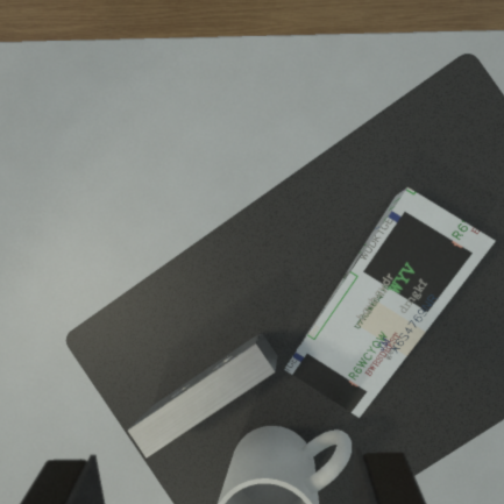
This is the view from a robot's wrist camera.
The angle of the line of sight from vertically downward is 6 degrees.
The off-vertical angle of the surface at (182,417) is 90 degrees.
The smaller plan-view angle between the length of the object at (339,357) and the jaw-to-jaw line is 56 degrees.
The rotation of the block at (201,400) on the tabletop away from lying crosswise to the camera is 35 degrees.
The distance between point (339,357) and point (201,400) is 4.4 in.
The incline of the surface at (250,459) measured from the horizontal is 90 degrees.
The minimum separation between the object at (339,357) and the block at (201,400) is 0.4 in.
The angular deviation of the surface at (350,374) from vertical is 77 degrees.
